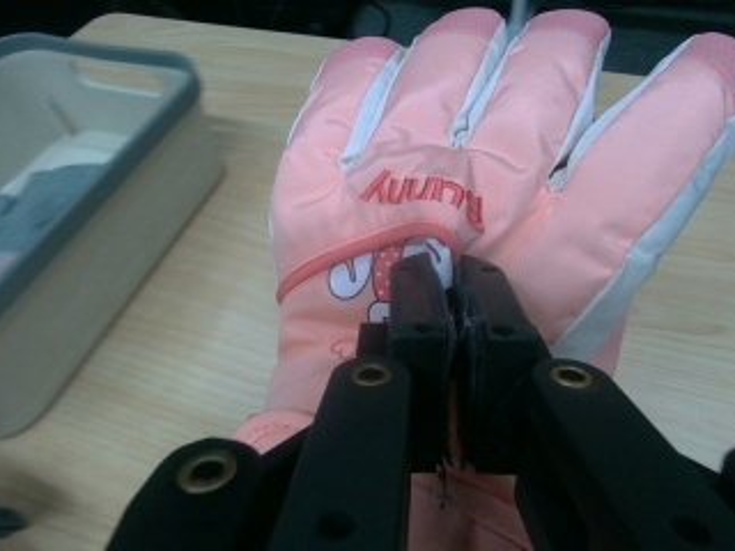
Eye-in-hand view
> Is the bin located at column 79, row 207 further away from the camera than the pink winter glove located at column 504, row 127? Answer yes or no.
Yes
